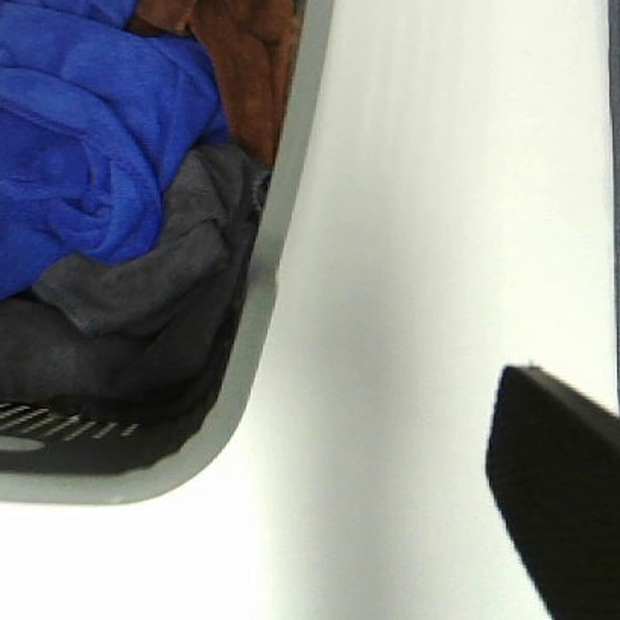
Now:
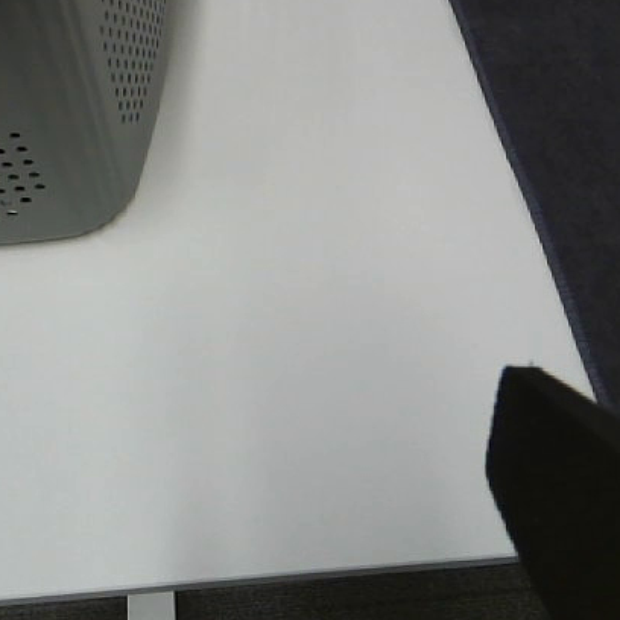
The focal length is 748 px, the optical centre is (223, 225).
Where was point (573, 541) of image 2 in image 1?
on the gripper
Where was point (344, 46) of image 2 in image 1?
[479, 253]
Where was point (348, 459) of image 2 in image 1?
out of view
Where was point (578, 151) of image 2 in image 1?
out of view
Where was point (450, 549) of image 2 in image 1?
out of view
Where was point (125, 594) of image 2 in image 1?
out of view
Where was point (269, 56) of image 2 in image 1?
[397, 250]
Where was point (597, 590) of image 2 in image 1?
on the gripper
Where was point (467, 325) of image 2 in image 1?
out of view
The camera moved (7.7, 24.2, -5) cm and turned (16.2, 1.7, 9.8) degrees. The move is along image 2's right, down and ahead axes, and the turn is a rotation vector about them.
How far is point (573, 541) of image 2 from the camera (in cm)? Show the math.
In image 1: it moves with the camera, so can't triangulate
Estimated depth ~ 9.8 cm
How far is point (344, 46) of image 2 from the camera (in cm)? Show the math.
In image 1: (479, 253)
Lens distortion: small
Corrected for the turn = (479, 253) rotated by (-16.2, -1.7, -9.8) degrees = (485, 426)
Parallax in y = 426 - 46 = 380 px
Pixels from centre = 426 - 225 = 201 px
Depth = (focal length * move down - pixels from centre * move ahead) / parallax = (748 * 24.2 - 201 * (-5)) / 380 = (18101.6 - (-1005)) / 380 = 19106.6 / 380 = 50.3 cm
